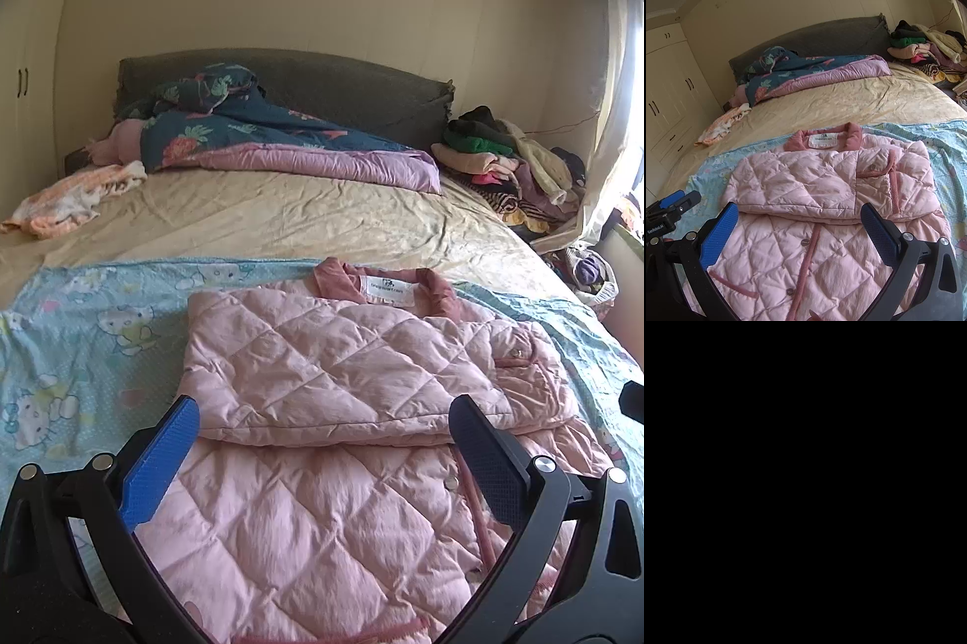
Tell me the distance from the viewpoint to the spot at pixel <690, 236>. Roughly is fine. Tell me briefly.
Roughly 59 mm from the viewpoint.
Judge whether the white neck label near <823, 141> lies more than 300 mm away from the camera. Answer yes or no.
Yes.
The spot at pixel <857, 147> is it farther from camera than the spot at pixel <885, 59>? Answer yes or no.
No.
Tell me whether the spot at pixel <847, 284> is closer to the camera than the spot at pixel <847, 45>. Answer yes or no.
Yes.
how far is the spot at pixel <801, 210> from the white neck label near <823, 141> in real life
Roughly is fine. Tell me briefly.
That's roughly 254 mm.
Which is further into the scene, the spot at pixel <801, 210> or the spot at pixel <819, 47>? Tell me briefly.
The spot at pixel <819, 47>, I'd say.
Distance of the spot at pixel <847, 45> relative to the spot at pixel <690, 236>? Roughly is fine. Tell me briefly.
roughly 1932 mm
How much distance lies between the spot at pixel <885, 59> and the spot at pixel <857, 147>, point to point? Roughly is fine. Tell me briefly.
Close to 1688 mm.
